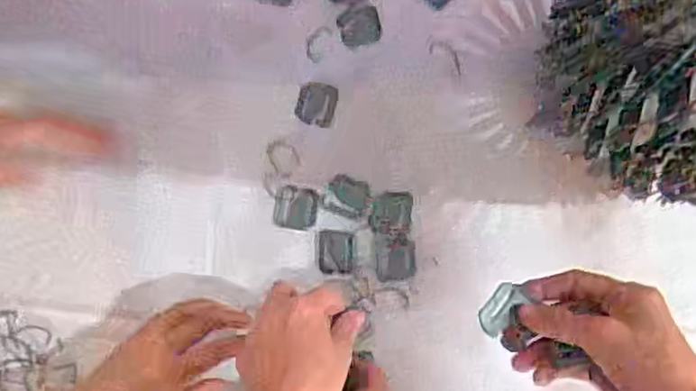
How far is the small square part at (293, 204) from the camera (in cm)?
60.4
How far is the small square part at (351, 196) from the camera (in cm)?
60.3
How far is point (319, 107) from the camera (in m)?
0.608
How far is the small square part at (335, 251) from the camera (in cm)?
59.6
